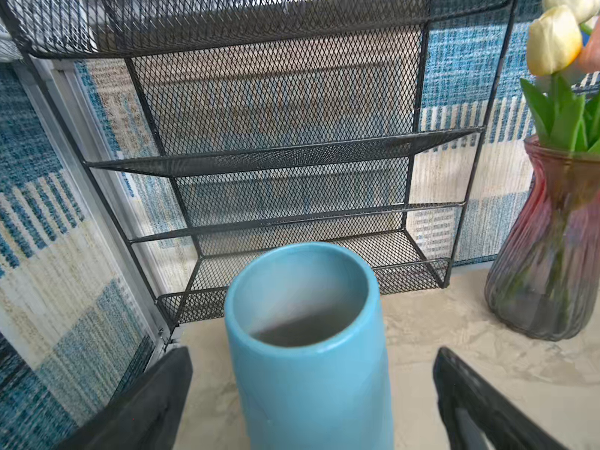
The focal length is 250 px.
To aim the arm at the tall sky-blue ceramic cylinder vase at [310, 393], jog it 0.1 cm to the right and 0.7 cm down.
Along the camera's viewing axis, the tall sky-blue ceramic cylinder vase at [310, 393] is 9.2 cm out.
